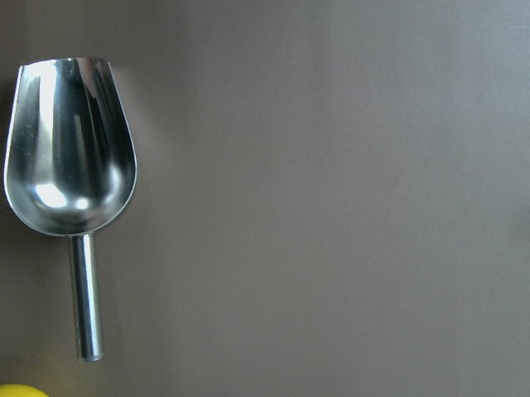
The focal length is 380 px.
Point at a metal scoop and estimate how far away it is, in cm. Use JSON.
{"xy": [69, 157], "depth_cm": 30.8}
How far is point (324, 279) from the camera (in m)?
0.356
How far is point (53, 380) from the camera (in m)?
0.339
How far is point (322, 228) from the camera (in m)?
0.352
